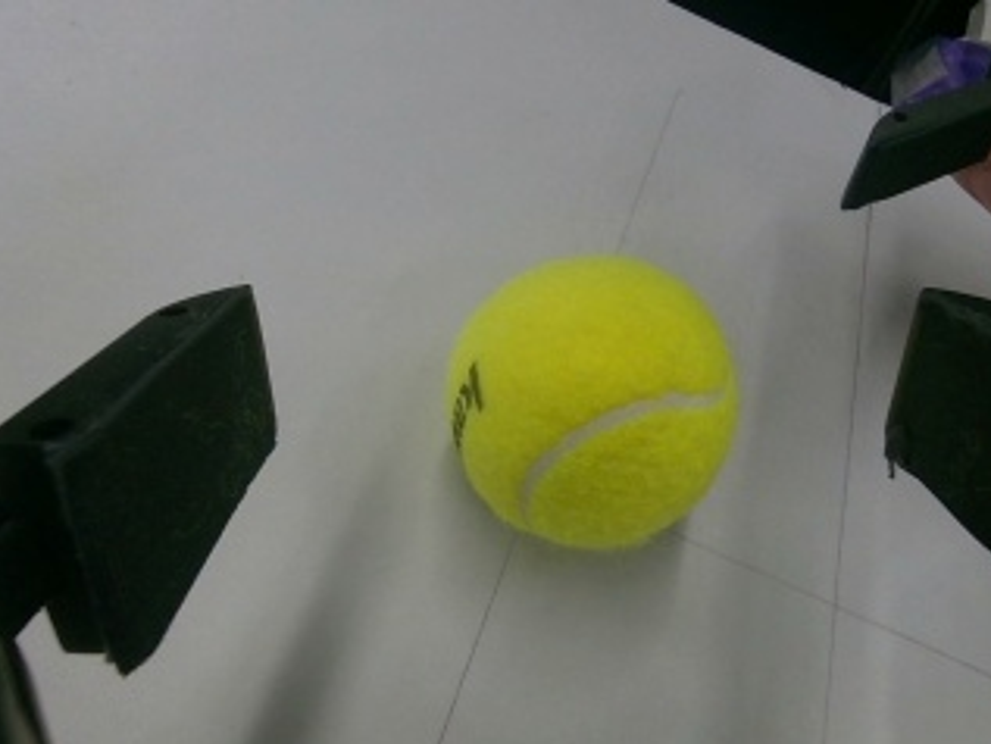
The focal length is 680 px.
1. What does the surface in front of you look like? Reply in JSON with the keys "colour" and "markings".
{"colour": "light grey", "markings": "thin dark lines"}
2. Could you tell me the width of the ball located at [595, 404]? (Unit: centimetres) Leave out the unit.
6.1
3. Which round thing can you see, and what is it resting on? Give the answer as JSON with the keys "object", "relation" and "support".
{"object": "yellow tennis ball", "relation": "on", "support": "light grey surface"}
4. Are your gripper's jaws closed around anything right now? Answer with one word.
No
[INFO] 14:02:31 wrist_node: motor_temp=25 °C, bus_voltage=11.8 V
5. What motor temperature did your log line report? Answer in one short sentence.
The motor temperature was 25 °C.
